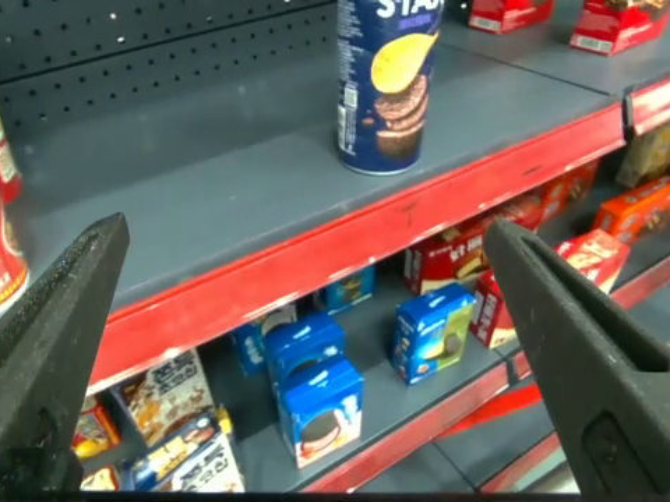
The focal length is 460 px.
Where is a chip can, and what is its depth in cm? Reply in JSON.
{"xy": [387, 27], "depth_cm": 28.3}
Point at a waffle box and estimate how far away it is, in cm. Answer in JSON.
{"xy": [433, 314], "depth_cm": 59.3}
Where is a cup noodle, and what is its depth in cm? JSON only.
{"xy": [595, 253], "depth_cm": 66.7}
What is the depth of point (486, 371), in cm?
65.5
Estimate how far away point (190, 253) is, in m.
0.288
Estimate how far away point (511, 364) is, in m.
0.672
